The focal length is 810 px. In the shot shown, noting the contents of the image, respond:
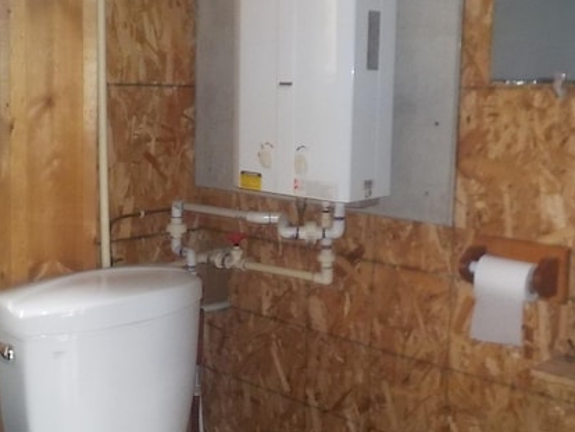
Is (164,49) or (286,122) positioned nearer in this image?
(286,122)

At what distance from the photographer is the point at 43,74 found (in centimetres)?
185

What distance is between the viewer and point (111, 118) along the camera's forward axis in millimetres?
2034

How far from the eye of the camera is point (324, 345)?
82.6 inches

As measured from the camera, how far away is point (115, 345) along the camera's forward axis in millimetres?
1672

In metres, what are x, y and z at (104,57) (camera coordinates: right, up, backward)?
(-0.45, 0.39, -1.96)

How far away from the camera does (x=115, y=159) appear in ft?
6.76

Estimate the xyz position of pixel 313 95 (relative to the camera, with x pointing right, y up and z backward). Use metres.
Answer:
(0.06, 0.26, -1.75)

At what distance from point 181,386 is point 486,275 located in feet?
2.36

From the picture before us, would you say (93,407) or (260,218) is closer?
(93,407)

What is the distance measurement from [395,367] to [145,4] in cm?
111

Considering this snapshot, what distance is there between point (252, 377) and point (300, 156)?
0.76 m

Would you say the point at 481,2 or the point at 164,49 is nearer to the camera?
the point at 481,2

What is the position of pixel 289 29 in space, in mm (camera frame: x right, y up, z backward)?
(4, 409, -1774)

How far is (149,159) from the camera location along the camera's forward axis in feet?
7.05

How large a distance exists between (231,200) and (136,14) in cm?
55

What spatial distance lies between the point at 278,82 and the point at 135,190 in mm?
545

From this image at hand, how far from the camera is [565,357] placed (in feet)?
5.54

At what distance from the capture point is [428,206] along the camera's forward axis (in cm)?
185

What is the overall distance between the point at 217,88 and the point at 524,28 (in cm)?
86

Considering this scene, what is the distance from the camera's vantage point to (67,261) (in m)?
1.95
